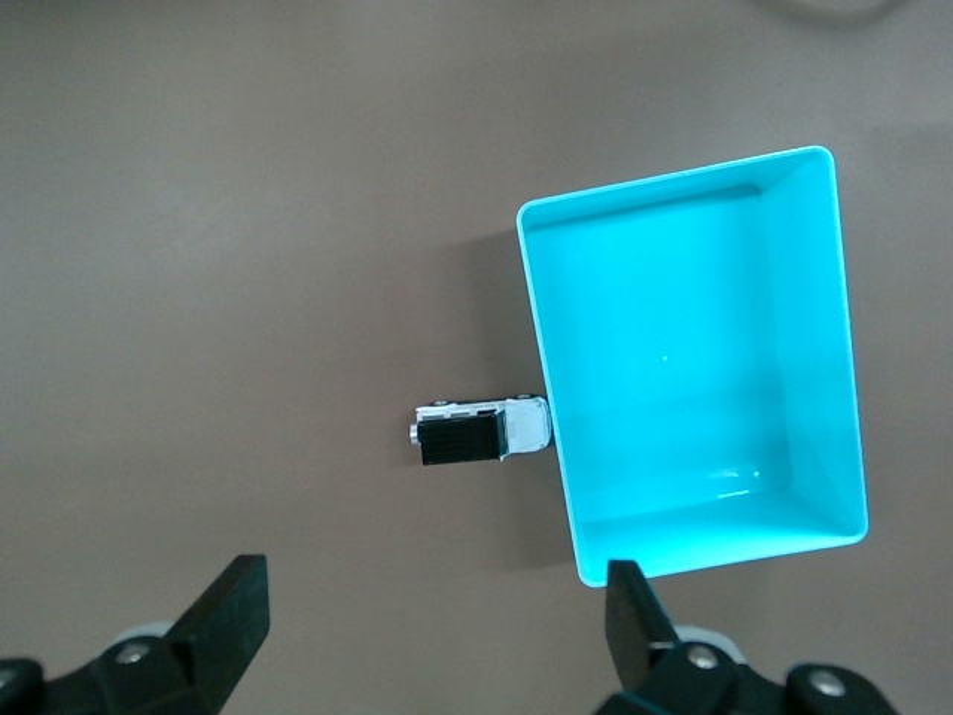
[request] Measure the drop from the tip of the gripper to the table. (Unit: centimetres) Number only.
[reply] 40
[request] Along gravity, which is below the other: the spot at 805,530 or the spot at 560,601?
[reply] spot at 560,601
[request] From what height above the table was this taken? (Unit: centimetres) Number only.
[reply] 55
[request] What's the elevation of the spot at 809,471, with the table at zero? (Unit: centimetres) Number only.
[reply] 3
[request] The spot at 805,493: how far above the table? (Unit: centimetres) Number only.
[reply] 2
